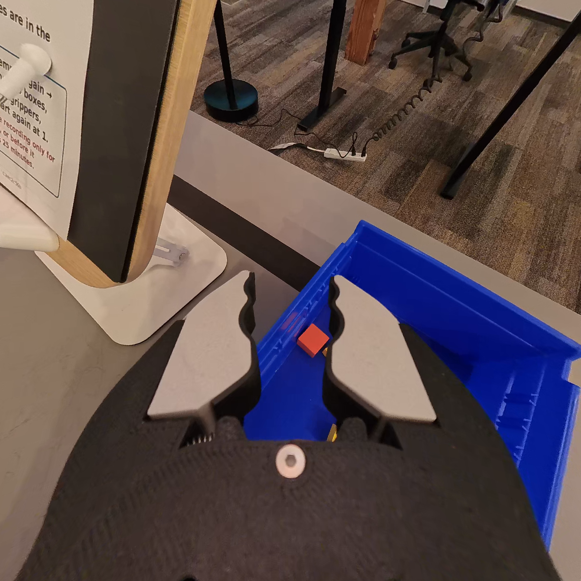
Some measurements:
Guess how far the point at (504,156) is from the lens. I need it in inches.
About 66.0 in.
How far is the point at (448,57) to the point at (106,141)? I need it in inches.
About 127.9 in.
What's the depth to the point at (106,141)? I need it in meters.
About 0.110 m.
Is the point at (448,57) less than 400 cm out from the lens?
Yes.
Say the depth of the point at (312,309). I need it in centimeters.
About 25.7 cm.
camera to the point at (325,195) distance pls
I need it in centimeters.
About 38.9 cm.
